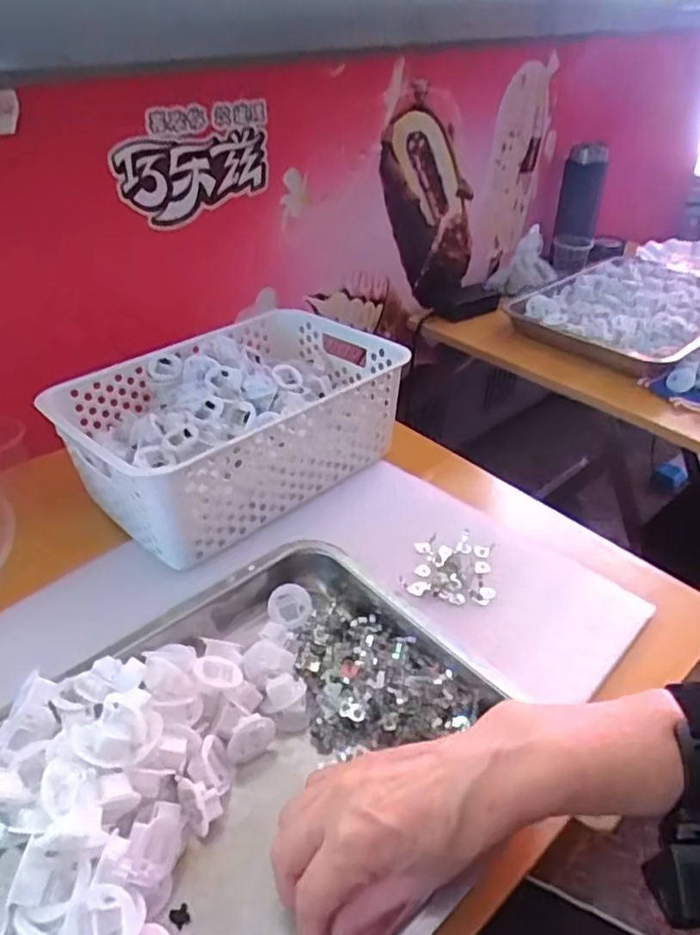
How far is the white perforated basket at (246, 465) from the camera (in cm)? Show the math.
Edges: (108, 517), (404, 347)
Actual size ≈ 35.9 cm
Size in pixels = √((404 − 108)² + (517 − 347)²) = 341 px
Focal length ≈ 640 px
Depth = focal length × actual size ÷ size in pixels = 640 × 35.9 ÷ 341 = 67.4 cm
